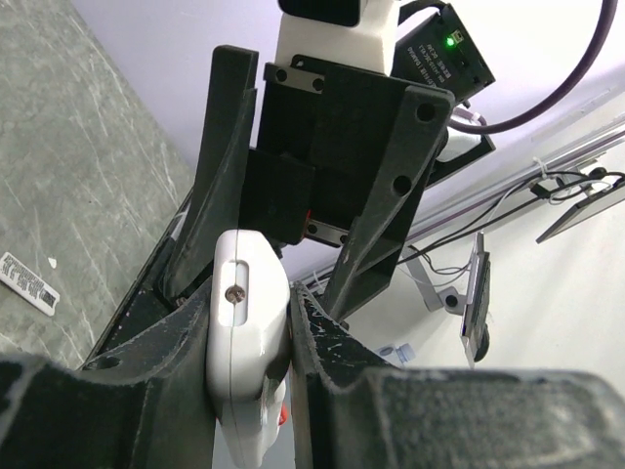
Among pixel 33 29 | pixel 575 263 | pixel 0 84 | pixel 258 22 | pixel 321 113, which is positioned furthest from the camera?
pixel 575 263

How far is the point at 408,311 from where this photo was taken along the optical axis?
1.03 metres

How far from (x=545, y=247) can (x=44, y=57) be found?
1124 millimetres

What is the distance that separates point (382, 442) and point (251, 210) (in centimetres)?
20.7

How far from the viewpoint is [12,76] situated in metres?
0.40

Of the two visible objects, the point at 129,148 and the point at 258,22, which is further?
the point at 258,22

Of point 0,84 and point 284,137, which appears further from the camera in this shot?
point 0,84

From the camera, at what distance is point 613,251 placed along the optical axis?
1121mm

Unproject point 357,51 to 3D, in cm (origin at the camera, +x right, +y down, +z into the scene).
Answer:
(2.1, -8.6, 20.0)

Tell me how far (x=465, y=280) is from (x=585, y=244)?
438 millimetres

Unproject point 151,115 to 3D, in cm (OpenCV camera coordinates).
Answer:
(-27.6, -20.3, 69.9)

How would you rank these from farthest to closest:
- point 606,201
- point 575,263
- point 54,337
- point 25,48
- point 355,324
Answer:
point 575,263 > point 355,324 > point 606,201 > point 25,48 > point 54,337

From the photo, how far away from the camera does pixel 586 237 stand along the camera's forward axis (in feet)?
3.62

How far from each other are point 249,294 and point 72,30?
2.152ft

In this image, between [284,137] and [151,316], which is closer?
[284,137]

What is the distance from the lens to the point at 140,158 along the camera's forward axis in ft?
1.90

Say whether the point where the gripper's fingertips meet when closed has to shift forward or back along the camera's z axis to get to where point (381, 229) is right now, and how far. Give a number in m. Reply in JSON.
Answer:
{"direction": "forward", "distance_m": 0.037}

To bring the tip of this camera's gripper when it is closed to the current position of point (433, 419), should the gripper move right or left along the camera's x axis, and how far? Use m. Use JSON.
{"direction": "right", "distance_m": 0.028}

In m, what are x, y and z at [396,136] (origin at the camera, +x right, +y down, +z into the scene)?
(0.036, -0.042, 0.186)

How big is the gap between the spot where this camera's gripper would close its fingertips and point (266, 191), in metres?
0.09

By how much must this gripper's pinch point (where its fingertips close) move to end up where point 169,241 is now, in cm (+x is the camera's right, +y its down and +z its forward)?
(-16.9, -0.9, 39.0)

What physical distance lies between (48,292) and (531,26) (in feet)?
2.75

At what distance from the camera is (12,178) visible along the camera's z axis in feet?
1.12

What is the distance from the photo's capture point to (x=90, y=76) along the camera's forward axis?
55.9 cm

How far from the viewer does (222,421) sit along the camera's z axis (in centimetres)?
10.7

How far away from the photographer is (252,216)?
9.37 inches

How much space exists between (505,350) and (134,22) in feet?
4.01
